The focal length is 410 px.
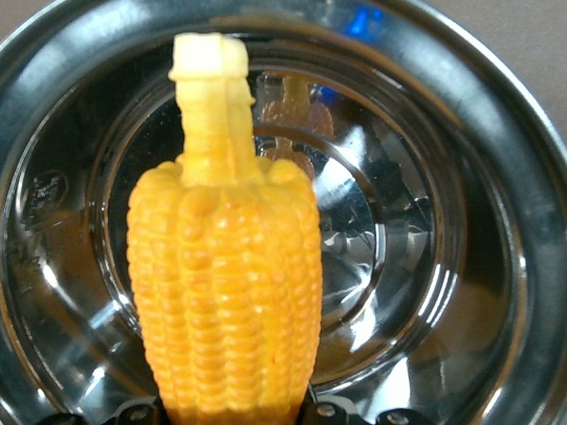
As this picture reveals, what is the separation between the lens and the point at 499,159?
12.8 cm

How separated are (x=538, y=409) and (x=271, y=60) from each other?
170 millimetres

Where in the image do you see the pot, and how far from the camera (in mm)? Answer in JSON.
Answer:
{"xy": [477, 237], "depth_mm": 182}

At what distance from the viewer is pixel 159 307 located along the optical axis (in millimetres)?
100

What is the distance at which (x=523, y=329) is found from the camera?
15.0cm

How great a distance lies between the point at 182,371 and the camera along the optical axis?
10.5 centimetres

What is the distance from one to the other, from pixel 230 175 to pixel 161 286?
0.032 m

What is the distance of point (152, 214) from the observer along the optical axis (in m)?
0.097

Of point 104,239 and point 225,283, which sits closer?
point 225,283

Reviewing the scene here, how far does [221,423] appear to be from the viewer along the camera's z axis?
0.108 meters

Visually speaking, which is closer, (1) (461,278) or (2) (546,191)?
(2) (546,191)

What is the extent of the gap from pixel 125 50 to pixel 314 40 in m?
0.061

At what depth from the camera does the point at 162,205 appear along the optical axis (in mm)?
97

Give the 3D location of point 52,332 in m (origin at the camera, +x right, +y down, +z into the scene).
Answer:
(-0.114, 0.059, 0.193)

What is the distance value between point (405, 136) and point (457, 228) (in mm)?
50

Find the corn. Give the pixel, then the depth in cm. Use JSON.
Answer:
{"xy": [226, 289], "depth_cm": 9.6}

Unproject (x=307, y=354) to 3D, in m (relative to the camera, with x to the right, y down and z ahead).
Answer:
(0.007, 0.040, 0.113)

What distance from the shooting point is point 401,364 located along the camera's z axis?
20.7cm

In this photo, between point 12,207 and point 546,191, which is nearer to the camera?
point 546,191
